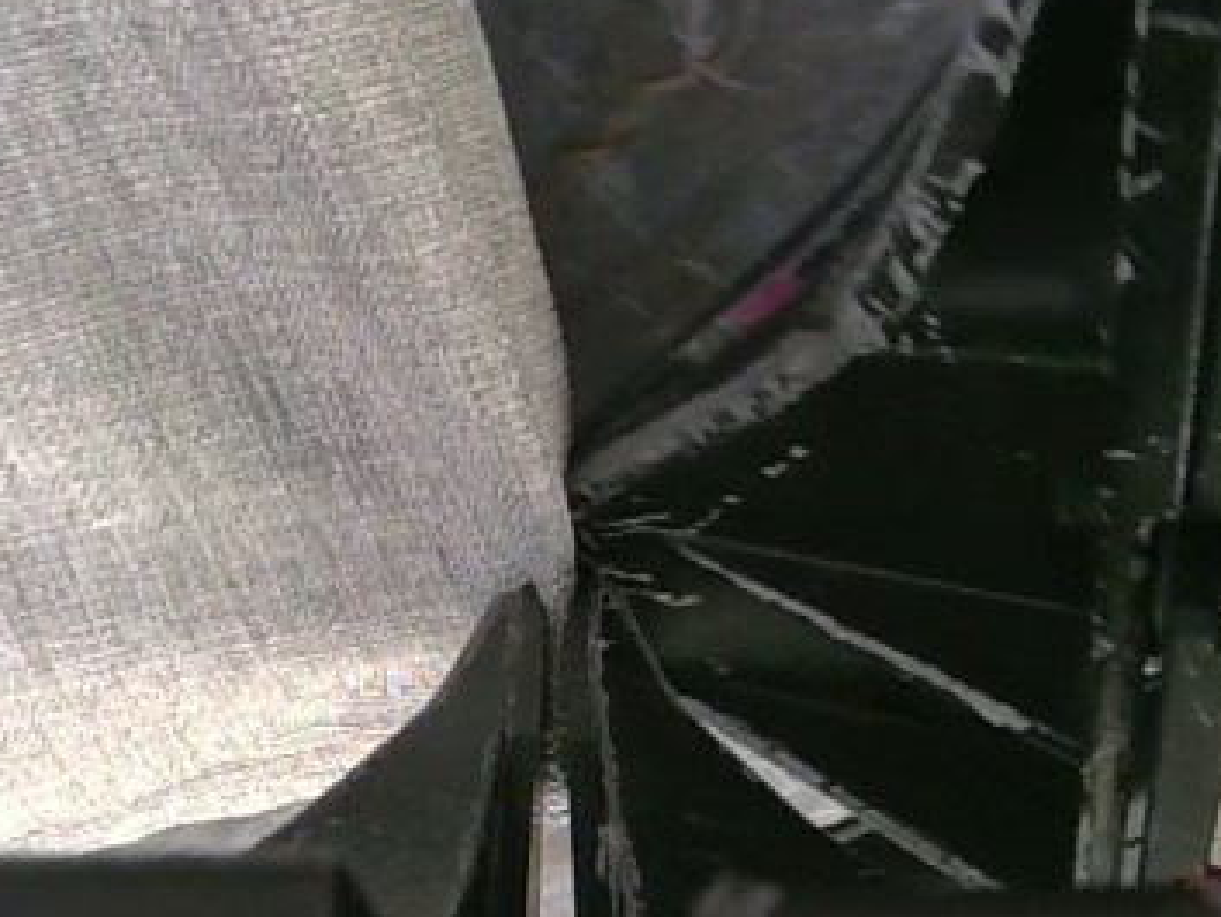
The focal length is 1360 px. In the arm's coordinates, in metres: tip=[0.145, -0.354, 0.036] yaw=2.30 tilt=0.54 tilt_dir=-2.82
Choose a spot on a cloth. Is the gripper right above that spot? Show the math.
Cloth: at (5, 354)
Where the gripper would land: (527, 560)
Offset right in the image ~ -0.055 m
Offset up in the image ~ 0.029 m
Image right, in the arm's axes = (cos(yaw), sin(yaw)) = (cos(2.30), sin(2.30)) = (-0.666, 0.746)
Image up, in the arm's axes = (-sin(yaw), cos(yaw)) = (-0.746, -0.666)
Move = offset right * image right + offset up * image up = -0.055 * (-0.666, 0.746) + 0.029 * (-0.746, -0.666) = (0.015, -0.060) m
Target = tip + move = (0.145, -0.354) + (0.015, -0.060) = (0.160, -0.414) m
Length of the move = sqrt(0.015**2 + (-0.060)**2) = 0.062 m
Lined up (within 0.02 m)? 0.062 >= 0.02, so no
